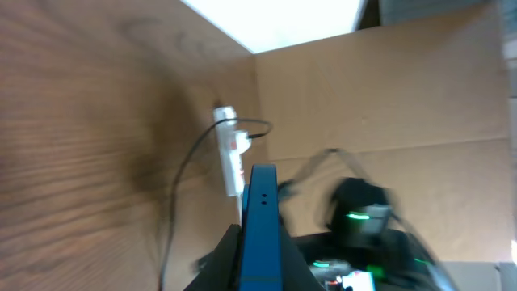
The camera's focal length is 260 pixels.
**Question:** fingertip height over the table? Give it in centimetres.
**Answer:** ~21.5 centimeters

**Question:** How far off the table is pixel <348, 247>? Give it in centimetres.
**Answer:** ~25.1 centimeters

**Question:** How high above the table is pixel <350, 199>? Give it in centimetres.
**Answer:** ~25.9 centimeters

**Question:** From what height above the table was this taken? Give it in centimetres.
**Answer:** ~24.4 centimeters

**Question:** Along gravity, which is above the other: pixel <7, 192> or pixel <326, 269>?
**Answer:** Pixel <326, 269>

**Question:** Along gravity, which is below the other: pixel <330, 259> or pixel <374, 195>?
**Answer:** Pixel <330, 259>

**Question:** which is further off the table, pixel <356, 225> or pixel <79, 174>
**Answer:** Pixel <356, 225>

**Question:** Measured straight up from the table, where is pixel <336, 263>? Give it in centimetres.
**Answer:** ~23.6 centimeters

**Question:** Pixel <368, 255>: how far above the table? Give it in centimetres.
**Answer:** ~27.3 centimeters

